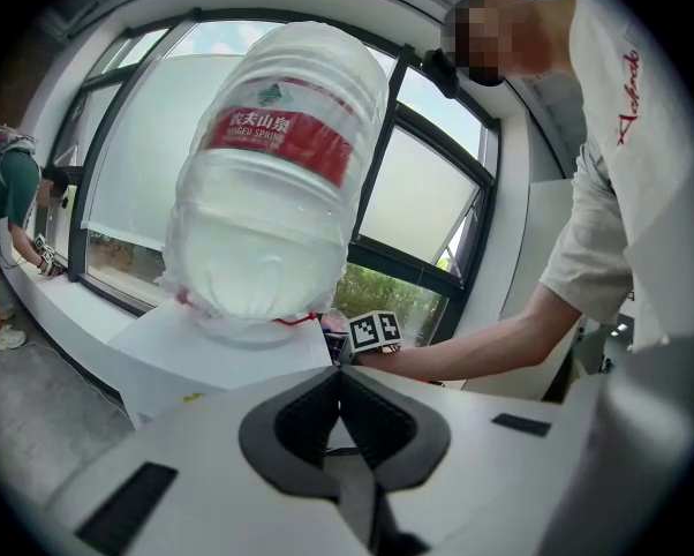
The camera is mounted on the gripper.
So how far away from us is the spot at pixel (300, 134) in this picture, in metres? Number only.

0.138

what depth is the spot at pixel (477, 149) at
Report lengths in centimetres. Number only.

100.5

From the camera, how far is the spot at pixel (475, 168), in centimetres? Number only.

91.7

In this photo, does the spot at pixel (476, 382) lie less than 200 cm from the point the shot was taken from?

yes

